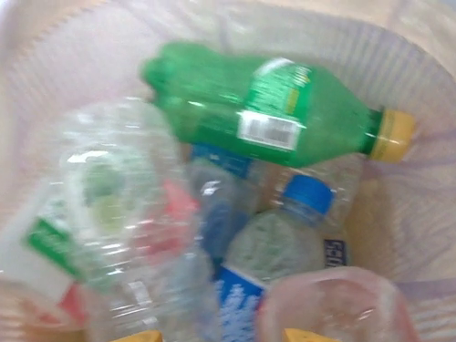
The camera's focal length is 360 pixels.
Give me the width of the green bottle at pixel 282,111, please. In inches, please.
Somewhere near 2.2 inches.

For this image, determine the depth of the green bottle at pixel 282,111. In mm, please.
That's 195 millimeters.

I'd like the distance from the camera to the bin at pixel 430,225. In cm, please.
Estimated at 18.4 centimeters.

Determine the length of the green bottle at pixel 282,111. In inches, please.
It comes to about 6.3 inches.

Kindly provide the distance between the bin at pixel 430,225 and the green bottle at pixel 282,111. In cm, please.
It's about 9.7 centimeters.

